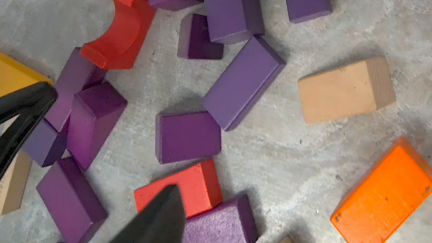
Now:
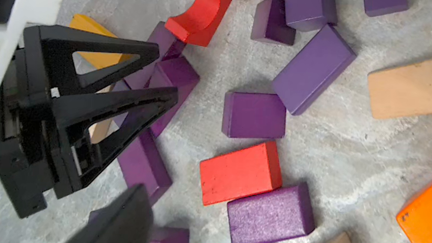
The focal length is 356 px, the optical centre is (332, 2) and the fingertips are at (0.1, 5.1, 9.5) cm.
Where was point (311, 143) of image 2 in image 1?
[248, 155]
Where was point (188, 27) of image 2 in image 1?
[106, 52]
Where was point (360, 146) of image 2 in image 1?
[296, 152]
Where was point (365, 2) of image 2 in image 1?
[289, 10]
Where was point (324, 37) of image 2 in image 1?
[252, 48]
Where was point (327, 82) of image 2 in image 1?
[259, 93]
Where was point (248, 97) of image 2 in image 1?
[178, 119]
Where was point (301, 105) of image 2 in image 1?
[234, 120]
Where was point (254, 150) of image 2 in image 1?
[192, 170]
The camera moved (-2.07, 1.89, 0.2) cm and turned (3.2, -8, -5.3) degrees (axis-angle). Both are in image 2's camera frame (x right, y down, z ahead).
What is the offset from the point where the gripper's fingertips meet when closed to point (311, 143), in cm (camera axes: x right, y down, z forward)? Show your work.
Same point in image 1: (248, 155)
Lens distortion: small
With the camera's turn undone = (248, 155) rotated by (-3.2, 8, 5.3) degrees = (283, 169)
Disparity in x = 283 - 311 = -28 px
Pixels from centre = 283 - 332 = -49 px
Depth = (focal length * move right - pixels from centre * move ahead) / disparity = (356 * (-2.07) - (-49) * 0.2) / (-28) = (-736.92 - (-9.8)) / (-28) = -727.12 / (-28) = 26.0 cm
Right of the camera ~ -1.5 cm
Down from the camera ~ 9.7 cm
Offset = (right, down, depth) - fingertips = (-1.5, 9.7, 26.0) - (0.1, 5.1, 9.5) = (-1.6, 4.6, 16.5) cm
Is that point where the fingertips would close? no
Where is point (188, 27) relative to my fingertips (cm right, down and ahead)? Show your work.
Same point in image 1: (106, 52)
Lens distortion: small
With the camera's turn undone = (106, 52) rotated by (-3.2, 8, 5.3) degrees = (165, 50)
Disparity in x = 165 - 188 = -23 px
Pixels from centre = 165 - 332 = -167 px
Depth = (focal length * move right - pixels from centre * move ahead) / disparity = (356 * (-2.07) - (-167) * 0.2) / (-23) = (-736.92 - (-33.4)) / (-23) = -703.52 / (-23) = 30.6 cm
Right of the camera ~ -12.4 cm
Down from the camera ~ 2.0 cm
Offset = (right, down, depth) - fingertips = (-12.4, 2.0, 30.6) - (0.1, 5.1, 9.5) = (-12.5, -3.1, 21.1) cm
Is that point where the fingertips would close? no
